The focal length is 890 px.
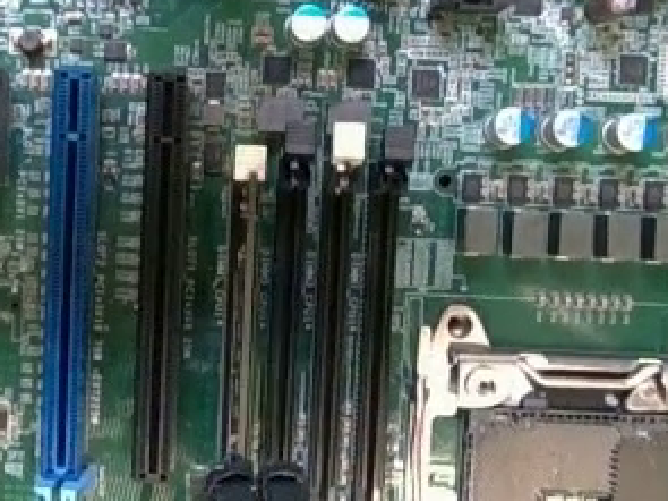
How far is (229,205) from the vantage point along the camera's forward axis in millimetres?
200

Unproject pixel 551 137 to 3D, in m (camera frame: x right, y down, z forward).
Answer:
(0.047, -0.025, 0.204)

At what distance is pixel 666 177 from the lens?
0.700ft

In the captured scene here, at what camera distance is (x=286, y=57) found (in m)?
0.201

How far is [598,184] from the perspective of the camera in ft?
0.695

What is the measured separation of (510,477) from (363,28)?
0.105 m

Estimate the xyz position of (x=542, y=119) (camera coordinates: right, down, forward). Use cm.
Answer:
(4.6, -2.9, 20.9)

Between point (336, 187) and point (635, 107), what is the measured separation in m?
0.070

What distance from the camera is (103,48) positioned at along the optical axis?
0.195m

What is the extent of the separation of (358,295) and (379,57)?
2.11 inches

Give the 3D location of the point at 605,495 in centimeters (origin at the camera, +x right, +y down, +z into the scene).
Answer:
(6.0, 5.5, 21.4)

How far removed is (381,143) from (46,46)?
0.078 metres

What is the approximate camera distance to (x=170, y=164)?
0.622ft

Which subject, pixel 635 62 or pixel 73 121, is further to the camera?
pixel 635 62

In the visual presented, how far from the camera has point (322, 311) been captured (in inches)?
7.91

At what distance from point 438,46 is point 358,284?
5.6cm

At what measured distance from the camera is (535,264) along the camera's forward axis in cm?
21.1

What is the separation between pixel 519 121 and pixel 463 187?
19 millimetres

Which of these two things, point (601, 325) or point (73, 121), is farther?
point (601, 325)

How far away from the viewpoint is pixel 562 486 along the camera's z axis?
0.212m
